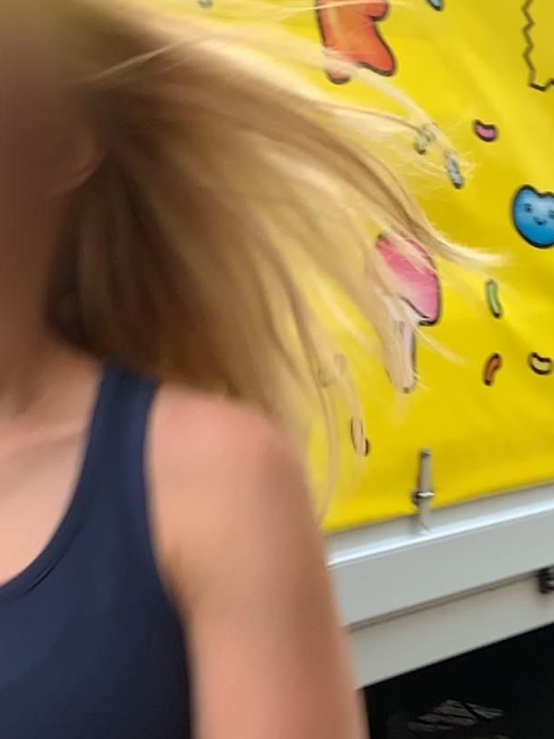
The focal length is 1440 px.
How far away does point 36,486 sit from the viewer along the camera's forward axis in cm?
73

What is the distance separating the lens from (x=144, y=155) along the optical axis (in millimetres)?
777

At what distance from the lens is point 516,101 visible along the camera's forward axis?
2.68 m

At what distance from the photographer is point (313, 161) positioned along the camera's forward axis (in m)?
0.77

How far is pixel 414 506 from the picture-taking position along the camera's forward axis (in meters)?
2.43

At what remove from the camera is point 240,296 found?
31.2 inches

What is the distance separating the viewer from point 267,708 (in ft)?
2.28

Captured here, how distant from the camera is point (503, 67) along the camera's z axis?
8.71 feet

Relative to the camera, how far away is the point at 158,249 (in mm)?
793
